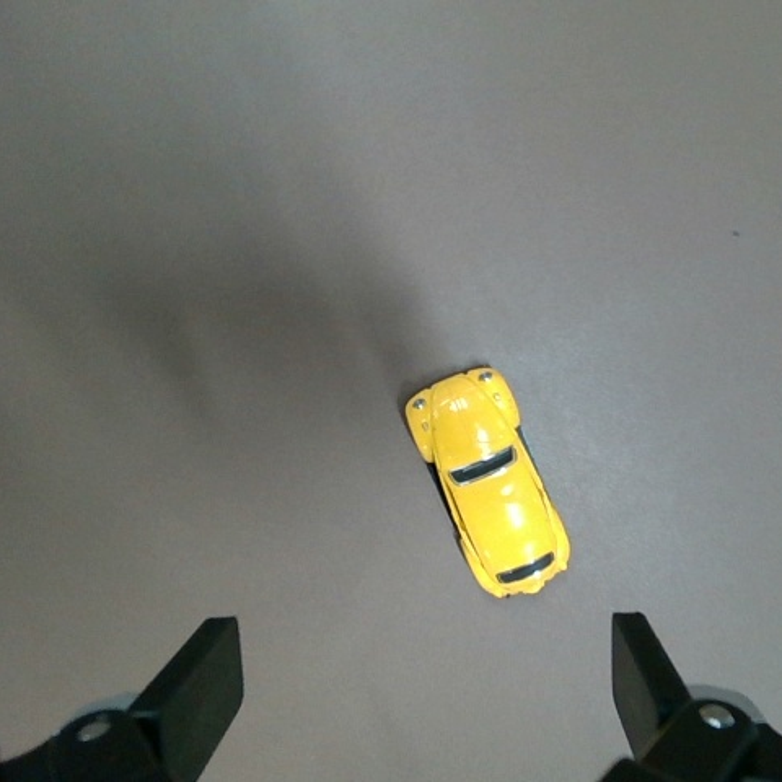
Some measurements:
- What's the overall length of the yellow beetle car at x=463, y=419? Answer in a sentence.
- I make the yellow beetle car at x=463, y=419 about 10.3cm.
